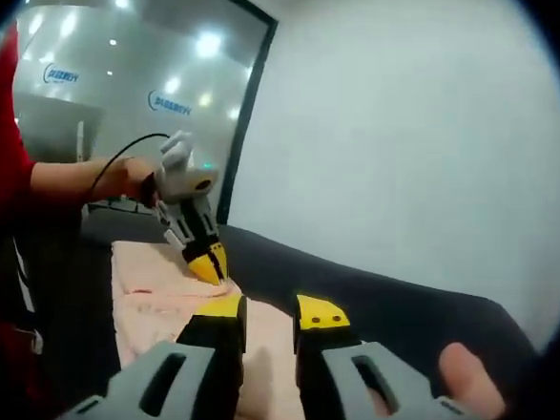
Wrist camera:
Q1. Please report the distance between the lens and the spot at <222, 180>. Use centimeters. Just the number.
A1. 110.1

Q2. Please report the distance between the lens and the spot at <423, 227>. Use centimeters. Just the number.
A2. 47.6

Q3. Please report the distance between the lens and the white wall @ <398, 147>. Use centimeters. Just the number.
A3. 54.5

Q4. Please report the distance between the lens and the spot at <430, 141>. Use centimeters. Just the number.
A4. 46.6

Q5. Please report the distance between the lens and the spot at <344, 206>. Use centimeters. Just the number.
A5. 66.4

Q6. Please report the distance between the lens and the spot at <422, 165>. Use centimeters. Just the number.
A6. 48.8

